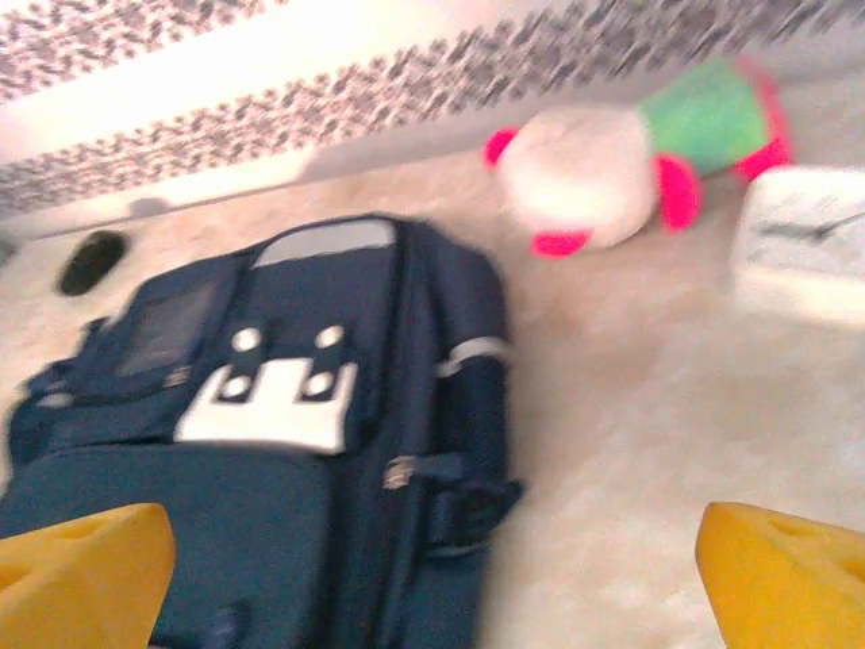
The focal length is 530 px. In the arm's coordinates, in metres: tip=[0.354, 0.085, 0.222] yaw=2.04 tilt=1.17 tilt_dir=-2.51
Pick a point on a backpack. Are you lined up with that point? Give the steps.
Backpack: pixel (270, 446)
Going straight down, the gripper lands: below the image
Gap right in the image ≈ -0.148 m
Gap up in the image ≈ 0.108 m
Image right, in the arm's axes = (cos(yaw), sin(yaw)) = (cos(2.04), sin(2.04)) = (-0.452, 0.892)
Image up, in the arm's axes = (-sin(yaw), cos(yaw)) = (-0.892, -0.452)
Move = gap right * image right + gap up * image up = -0.148 * (-0.452, 0.892) + 0.108 * (-0.892, -0.452) = (-0.029, -0.181) m
New position = tip + move = (0.354, 0.085) + (-0.029, -0.181) = (0.325, -0.096) m
Distance to move = sqrt((-0.029)^2 + (-0.181)^2) = 0.183 m
Lined up (within 0.02 m)? 0.183 >= 0.02, so no
